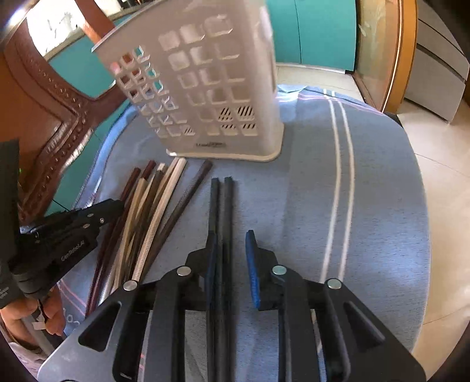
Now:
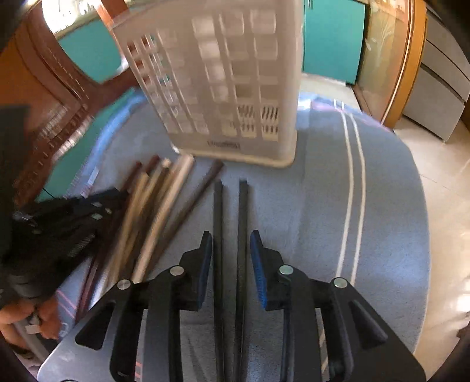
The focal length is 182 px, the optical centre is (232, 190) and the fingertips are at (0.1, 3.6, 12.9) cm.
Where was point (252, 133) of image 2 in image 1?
[233, 132]
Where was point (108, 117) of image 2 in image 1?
[106, 128]
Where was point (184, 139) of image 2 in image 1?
[174, 143]
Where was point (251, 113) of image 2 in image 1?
[228, 114]
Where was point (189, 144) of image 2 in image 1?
[180, 147]
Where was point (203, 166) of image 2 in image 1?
[193, 166]
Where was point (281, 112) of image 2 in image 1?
[255, 110]
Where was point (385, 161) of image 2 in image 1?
[376, 147]
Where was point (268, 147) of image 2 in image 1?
[250, 144]
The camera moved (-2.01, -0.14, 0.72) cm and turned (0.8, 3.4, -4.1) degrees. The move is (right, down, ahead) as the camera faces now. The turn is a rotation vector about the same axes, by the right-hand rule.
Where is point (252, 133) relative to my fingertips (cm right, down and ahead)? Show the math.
Match in image 1: (233, 132)
Lens distortion: small
With the camera's turn undone = (233, 132) rotated by (-0.8, -3.4, 4.1) degrees = (226, 135)
Disparity in x = 226 - 252 = -26 px
Pixels from centre = 226 - 232 = -6 px
Depth = (focal length × move right - pixels from centre × move ahead) / disparity = (182 × (-2.01) - (-6) × 0.72) / (-26) = (-365.82 - (-4.32)) / (-26) = -361.5 / (-26) = 13.9 cm
Right of the camera ≈ 1.6 cm
Down from the camera ≈ -4.6 cm
From the fingertips = (right, down, depth) - fingertips = (1.6, -4.6, 13.9) - (0.1, 3.6, 12.9) = (1.5, -8.2, 1.0) cm
Between the fingers? no
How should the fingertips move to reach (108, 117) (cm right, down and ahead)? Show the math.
Match in image 1: (106, 128)
Lens distortion: significant, but it mostly cancels in the depth
With the camera's turn undone = (106, 128) rotated by (-0.8, -3.4, 4.1) degrees = (95, 119)
Disparity in x = 95 - 108 = -13 px
Pixels from centre = 95 - 232 = -137 px
Depth = (focal length × move right - pixels from centre × move ahead) / disparity = (182 × (-2.01) - (-137) × 0.72) / (-13) = (-365.82 - (-98.64)) / (-13) = -267.18 / (-13) = 20.6 cm
Right of the camera ≈ -18.4 cm
Down from the camera ≈ -10.9 cm
From the fingertips = (right, down, depth) - fingertips = (-18.4, -10.9, 20.6) - (0.1, 3.6, 12.9) = (-18.5, -14.5, 7.7) cm
Between the fingers? no
